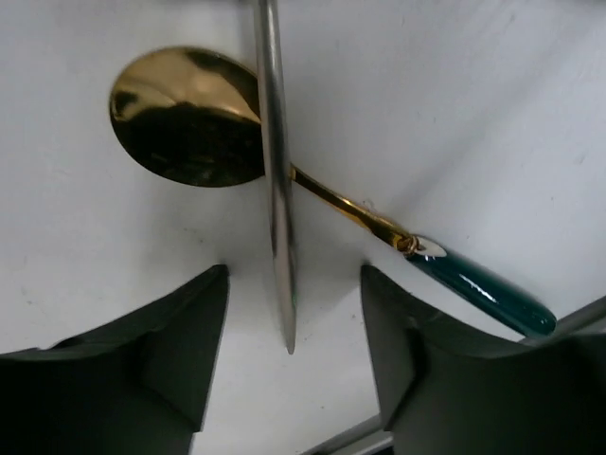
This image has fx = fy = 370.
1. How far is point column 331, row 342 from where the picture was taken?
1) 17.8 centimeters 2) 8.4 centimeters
1) 17.8 centimeters
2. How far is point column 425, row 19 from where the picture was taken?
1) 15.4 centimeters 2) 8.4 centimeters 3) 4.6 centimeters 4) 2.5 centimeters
2) 8.4 centimeters
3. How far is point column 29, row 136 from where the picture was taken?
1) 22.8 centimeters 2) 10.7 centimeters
2) 10.7 centimeters
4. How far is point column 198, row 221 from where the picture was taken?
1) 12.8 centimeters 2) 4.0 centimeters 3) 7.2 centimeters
1) 12.8 centimeters
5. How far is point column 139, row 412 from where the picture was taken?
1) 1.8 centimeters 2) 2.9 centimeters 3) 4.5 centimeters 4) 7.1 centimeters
4) 7.1 centimeters
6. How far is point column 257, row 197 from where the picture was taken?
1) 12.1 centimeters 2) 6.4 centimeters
1) 12.1 centimeters
